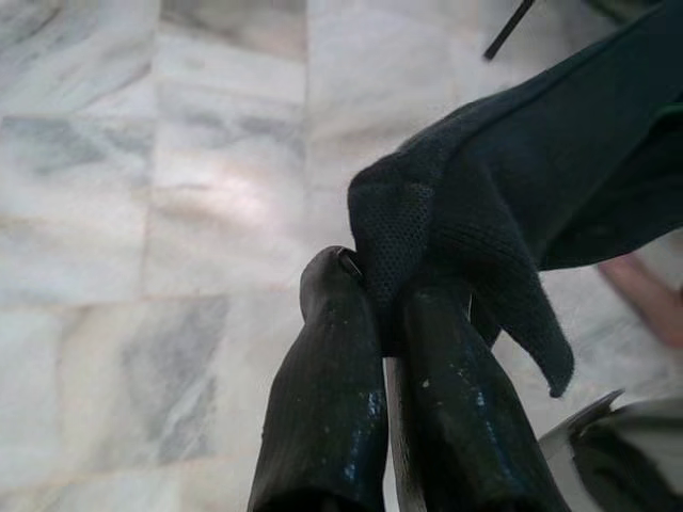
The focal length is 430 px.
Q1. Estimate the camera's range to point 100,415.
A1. About 60.1cm

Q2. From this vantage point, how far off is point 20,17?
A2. About 82.7cm

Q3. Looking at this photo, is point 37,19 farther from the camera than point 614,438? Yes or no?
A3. Yes

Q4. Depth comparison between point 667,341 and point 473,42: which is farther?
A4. Point 473,42

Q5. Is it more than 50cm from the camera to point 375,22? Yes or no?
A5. Yes

